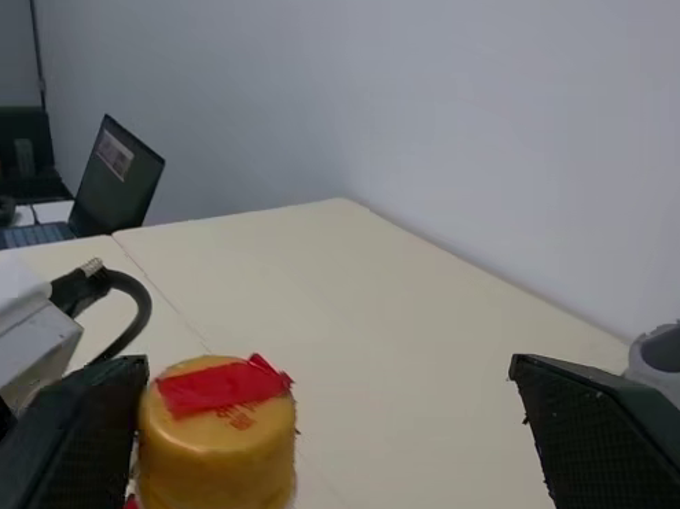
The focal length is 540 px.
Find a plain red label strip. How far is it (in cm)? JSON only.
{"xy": [231, 384], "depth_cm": 9.5}
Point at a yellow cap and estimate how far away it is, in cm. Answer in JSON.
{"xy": [216, 469], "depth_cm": 8.4}
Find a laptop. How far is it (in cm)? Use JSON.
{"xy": [124, 169], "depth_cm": 89.0}
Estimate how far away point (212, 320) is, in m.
0.520
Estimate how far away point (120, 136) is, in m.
0.903
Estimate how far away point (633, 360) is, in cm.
41.5
